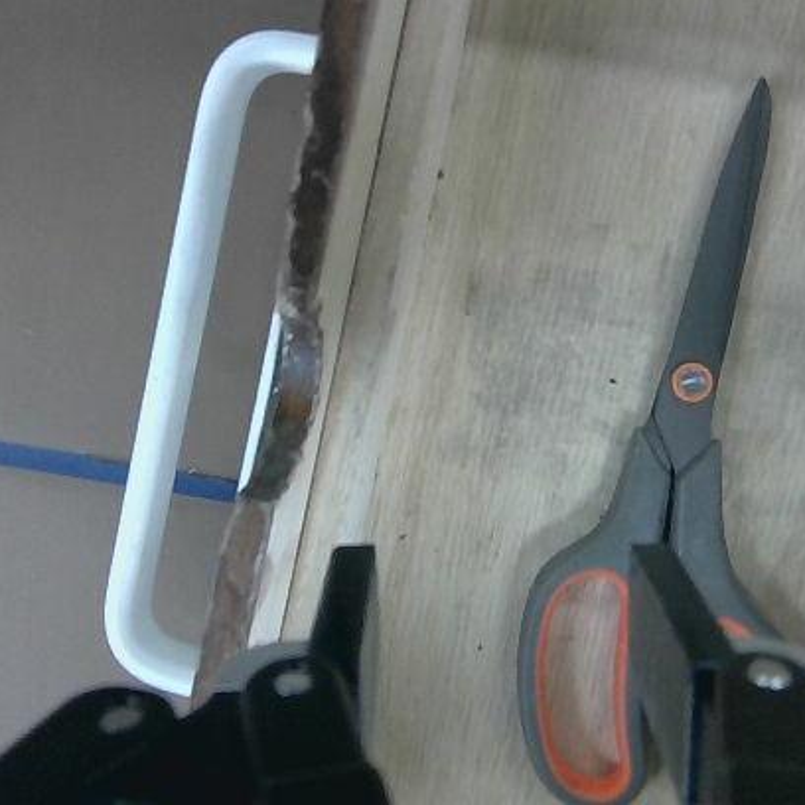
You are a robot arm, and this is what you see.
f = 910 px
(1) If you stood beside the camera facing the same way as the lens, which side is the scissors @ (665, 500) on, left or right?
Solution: right
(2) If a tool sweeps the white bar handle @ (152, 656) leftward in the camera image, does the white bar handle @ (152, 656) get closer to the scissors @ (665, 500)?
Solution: no
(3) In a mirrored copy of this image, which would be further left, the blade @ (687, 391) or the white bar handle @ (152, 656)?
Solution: the blade
